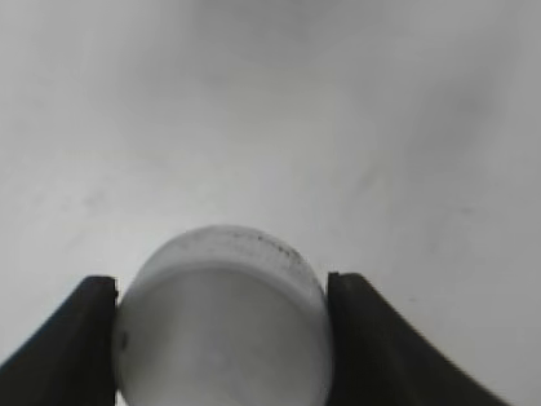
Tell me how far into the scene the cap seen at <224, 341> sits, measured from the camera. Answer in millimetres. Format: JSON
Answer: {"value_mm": 106}
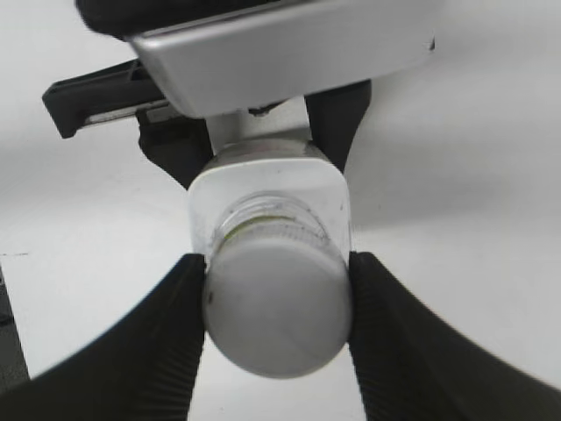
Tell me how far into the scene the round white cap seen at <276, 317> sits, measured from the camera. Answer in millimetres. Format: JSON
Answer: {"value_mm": 105}
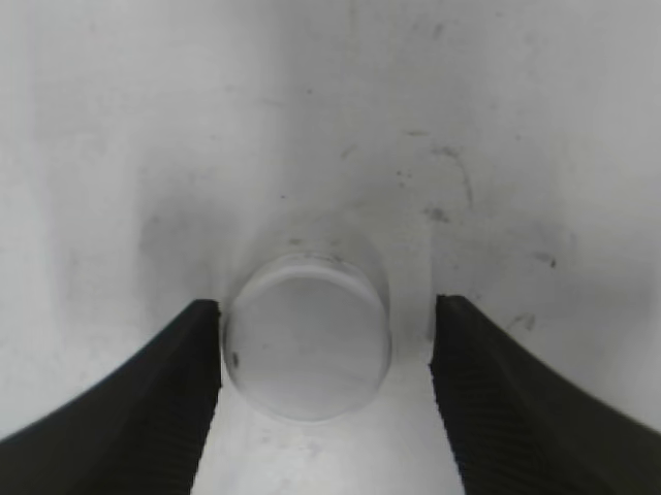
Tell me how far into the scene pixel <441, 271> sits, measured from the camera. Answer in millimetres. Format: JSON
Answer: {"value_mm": 118}
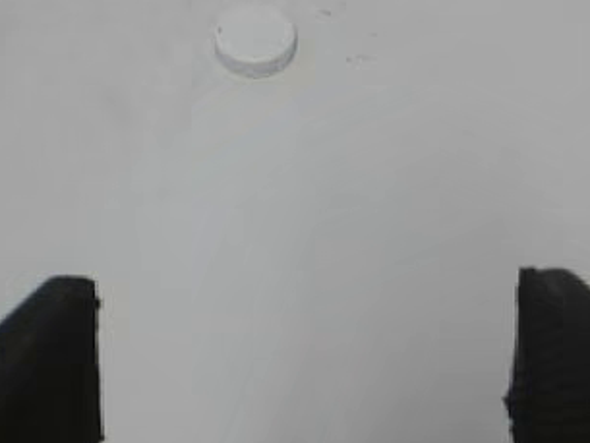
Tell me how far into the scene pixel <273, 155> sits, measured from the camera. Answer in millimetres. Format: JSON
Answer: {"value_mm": 428}
